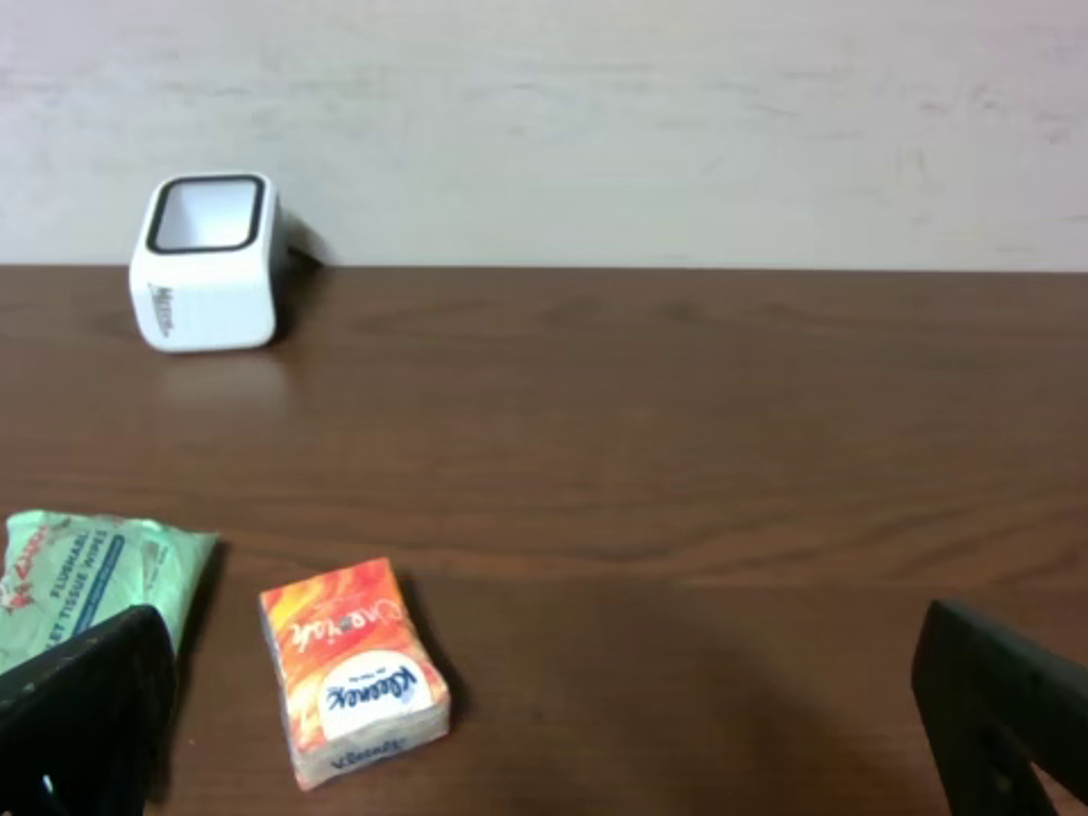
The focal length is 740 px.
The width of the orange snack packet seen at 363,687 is 5 centimetres.
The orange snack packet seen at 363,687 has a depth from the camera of 24 centimetres.
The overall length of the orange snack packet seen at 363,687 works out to 7 centimetres.
